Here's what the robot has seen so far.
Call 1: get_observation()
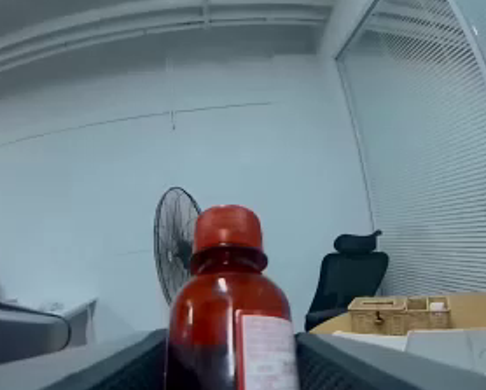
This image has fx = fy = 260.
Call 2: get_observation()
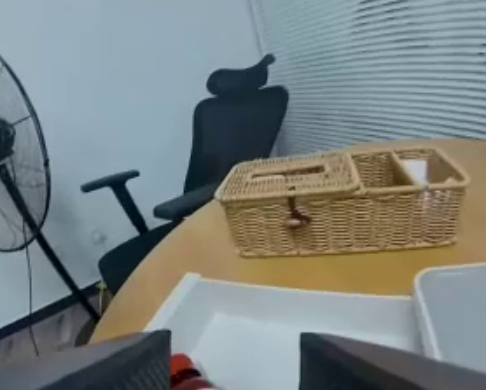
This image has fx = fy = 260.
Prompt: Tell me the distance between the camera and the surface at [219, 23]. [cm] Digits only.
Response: 122

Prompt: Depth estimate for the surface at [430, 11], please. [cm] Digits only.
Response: 52

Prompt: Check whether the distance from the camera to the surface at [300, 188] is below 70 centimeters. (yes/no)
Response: Yes.

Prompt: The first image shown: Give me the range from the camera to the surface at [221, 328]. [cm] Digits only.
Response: 9

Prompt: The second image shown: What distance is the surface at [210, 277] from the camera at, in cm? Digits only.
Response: 34

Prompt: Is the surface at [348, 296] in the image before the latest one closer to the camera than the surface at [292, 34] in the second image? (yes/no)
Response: No.

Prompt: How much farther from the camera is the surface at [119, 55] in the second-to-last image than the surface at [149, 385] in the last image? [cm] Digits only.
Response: 195

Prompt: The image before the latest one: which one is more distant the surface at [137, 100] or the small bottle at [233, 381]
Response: surface at [137, 100]

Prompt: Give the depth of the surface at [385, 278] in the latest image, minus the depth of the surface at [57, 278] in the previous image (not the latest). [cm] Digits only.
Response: -143

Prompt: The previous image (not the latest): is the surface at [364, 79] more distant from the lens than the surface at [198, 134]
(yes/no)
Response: No.

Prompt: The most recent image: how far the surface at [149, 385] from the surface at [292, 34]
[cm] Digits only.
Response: 119

